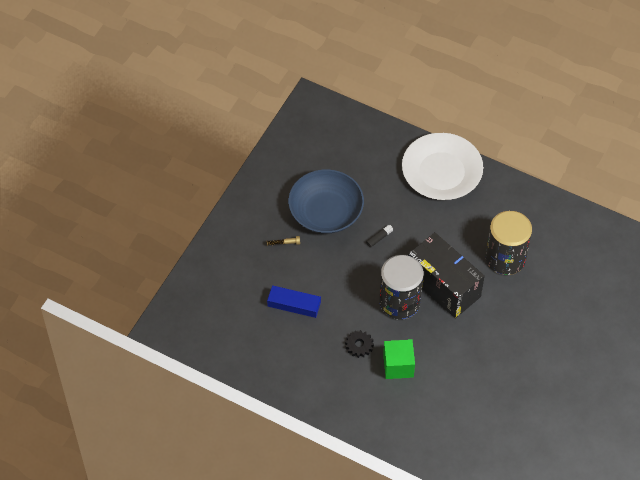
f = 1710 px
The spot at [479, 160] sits 3.22 metres from the camera.
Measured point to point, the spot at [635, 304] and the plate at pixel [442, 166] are 0.45 metres apart.
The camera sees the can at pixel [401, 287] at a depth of 2.97 metres.
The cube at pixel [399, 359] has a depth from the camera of 2.96 metres.
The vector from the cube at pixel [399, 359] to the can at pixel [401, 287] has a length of 0.13 metres.
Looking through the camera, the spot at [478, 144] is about 4.37 metres away.
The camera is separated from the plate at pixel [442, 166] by 3.23 metres.
